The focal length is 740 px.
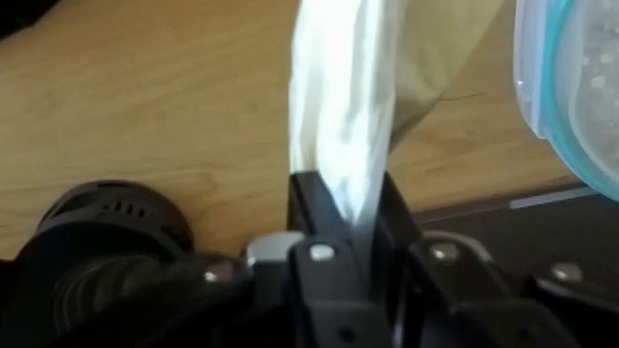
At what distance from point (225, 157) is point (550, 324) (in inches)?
12.45

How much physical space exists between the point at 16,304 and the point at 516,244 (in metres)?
0.270

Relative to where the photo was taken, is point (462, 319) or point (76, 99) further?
point (76, 99)

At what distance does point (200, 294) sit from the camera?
4.49 inches

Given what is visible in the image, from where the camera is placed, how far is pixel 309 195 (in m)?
0.156

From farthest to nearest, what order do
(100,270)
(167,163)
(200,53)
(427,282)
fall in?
(167,163), (200,53), (100,270), (427,282)

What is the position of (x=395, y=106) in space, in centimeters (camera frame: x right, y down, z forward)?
(1.7, -1.4, 15.3)

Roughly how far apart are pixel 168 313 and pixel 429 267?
4.6 cm

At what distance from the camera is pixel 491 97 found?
0.390 m

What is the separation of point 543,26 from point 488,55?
9.3cm

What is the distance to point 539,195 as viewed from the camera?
0.426m

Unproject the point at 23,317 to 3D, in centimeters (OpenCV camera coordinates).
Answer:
(-12.9, 6.5, 32.2)

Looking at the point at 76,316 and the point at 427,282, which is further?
the point at 76,316

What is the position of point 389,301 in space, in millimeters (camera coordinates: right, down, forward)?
(15, 24, 146)

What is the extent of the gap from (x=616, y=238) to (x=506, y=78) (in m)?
0.118

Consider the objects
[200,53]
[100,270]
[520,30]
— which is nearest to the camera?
[520,30]

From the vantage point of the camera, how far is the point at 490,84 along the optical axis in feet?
1.266

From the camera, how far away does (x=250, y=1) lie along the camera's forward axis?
35.8 cm

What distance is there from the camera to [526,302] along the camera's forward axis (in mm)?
111

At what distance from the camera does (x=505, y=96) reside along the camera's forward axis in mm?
390

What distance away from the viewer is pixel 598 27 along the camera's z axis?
286 mm

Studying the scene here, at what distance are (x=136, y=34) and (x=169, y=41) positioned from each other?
1.7 cm

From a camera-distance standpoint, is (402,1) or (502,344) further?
(402,1)
